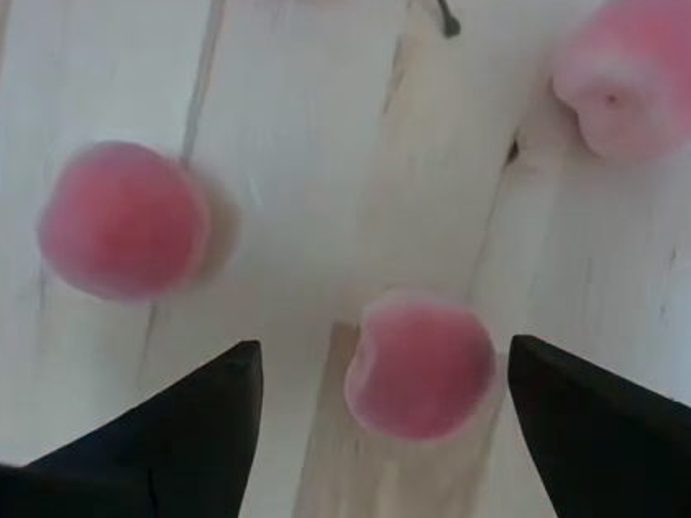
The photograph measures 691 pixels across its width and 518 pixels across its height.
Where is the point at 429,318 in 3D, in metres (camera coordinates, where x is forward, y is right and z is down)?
(0.111, 0.017, 0.012)

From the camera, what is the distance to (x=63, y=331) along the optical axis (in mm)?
124

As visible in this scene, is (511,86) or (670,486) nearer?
(670,486)

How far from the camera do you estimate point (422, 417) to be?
0.11m

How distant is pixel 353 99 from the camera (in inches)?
4.91

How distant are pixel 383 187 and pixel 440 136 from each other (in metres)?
0.02

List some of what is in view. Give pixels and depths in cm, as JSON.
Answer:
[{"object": "small round pink toy fruit", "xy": [417, 364], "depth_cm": 10.8}]

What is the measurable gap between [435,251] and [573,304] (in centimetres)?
3.7

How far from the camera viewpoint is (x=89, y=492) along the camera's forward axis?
46 mm

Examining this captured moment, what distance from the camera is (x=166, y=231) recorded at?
0.343 ft

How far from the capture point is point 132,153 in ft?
0.38

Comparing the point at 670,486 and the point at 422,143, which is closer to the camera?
the point at 670,486

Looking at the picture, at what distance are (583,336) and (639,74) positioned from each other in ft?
0.21

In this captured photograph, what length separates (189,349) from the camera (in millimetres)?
127

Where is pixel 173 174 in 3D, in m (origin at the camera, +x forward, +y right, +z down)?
(0.113, -0.037, -0.018)

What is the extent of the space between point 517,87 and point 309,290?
0.07 m

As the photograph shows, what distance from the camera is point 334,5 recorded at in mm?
123
